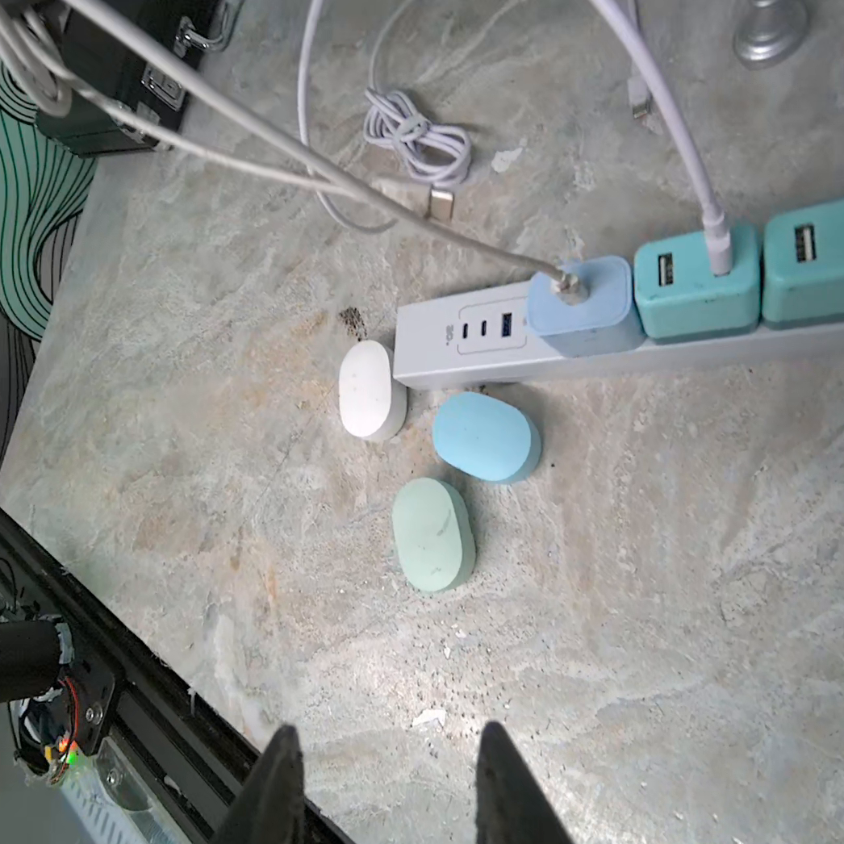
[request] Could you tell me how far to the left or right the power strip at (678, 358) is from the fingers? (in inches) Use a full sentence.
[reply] I need to move sideways to line up with the power strip at (678, 358), and the move is 5.5 in right.
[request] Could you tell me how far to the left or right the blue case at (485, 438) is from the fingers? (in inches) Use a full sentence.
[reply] I need to move sideways to line up with the blue case at (485, 438), and the move is 2.2 in right.
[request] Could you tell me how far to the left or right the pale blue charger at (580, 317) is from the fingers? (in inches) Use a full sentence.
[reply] I need to move sideways to line up with the pale blue charger at (580, 317), and the move is 3.2 in right.
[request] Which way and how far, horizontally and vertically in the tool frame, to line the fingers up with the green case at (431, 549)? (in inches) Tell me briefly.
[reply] You'd move 1.1 in right and 3.6 in down.
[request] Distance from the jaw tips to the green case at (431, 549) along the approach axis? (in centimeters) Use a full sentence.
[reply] Measured along the approach axis, the fingertips are short of the green case at (431, 549) by 17.6 cm.
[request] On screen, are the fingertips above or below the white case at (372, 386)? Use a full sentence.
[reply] The fingertips appear below the white case at (372, 386) in the picture.
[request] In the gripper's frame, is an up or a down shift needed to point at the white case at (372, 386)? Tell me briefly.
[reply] Move the gripper down.
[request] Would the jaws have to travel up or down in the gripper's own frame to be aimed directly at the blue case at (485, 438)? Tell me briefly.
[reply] It's down in the gripper's frame.
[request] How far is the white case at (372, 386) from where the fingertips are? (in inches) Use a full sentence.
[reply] Distance from the claw tips to the white case at (372, 386) is estimated at 10.0 in.
